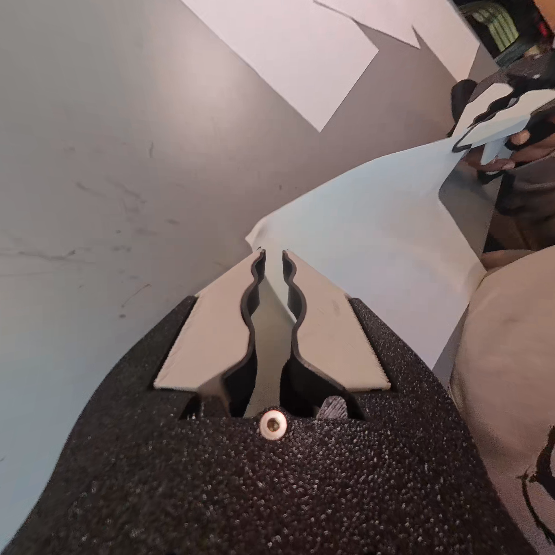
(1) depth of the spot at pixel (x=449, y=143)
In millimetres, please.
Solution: Estimated at 239 mm.
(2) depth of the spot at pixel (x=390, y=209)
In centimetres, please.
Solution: Depth: 27.0 cm.
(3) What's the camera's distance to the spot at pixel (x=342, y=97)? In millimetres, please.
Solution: Looks like 279 mm.
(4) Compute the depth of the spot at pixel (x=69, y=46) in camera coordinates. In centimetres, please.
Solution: I'd say 16.4 cm.
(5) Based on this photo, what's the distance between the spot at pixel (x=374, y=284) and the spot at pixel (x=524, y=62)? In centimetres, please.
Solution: About 30.7 cm.
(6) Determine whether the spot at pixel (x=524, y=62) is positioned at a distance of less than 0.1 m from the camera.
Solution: no
